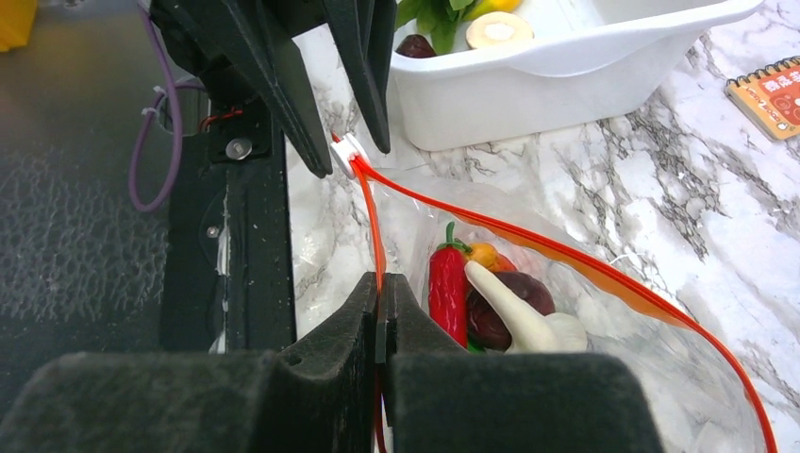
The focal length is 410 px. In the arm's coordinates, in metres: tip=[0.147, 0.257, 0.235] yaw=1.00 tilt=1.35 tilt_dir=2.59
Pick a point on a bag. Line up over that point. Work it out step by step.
Bag: at (707, 408)
Where the gripper would land: (409, 369)
Offset right in the picture ≈ 0.235 m
Offset up in the picture ≈ -0.033 m
Picture right, in the arm's axes = (cos(yaw), sin(yaw)) = (cos(1.00), sin(1.00)) = (0.540, 0.841)
Picture up, in the arm's axes = (-sin(yaw), cos(yaw)) = (-0.841, 0.540)
Move = offset right × picture right + offset up × picture up = 0.235 × (0.540, 0.841) + (-0.033) × (-0.841, 0.540) = (0.155, 0.180) m
Goal = tip + move = (0.147, 0.257) + (0.155, 0.180) = (0.302, 0.437) m
Length of the move = √(0.155² + 0.180²) = 0.238 m
Already lined up (within 0.02 m)? 0.238 ≥ 0.02, so no
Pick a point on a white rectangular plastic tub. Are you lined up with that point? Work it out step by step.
White rectangular plastic tub: at (501, 92)
Where the gripper would land: (409, 369)
Offset right in the picture ≈ 0.085 m
Offset up in the picture ≈ 0.208 m
Picture right, in the arm's axes = (cos(yaw), sin(yaw)) = (cos(1.00), sin(1.00)) = (0.540, 0.841)
Picture up, in the arm's axes = (-sin(yaw), cos(yaw)) = (-0.841, 0.540)
Move = offset right × picture right + offset up × picture up = 0.085 × (0.540, 0.841) + 0.208 × (-0.841, 0.540) = (-0.129, 0.184) m
Goal = tip + move = (0.147, 0.257) + (-0.129, 0.184) = (0.018, 0.441) m
Length of the move = √((-0.129)² + 0.184²) = 0.225 m
Lined up (within 0.02 m)? 0.225 ≥ 0.02, so no
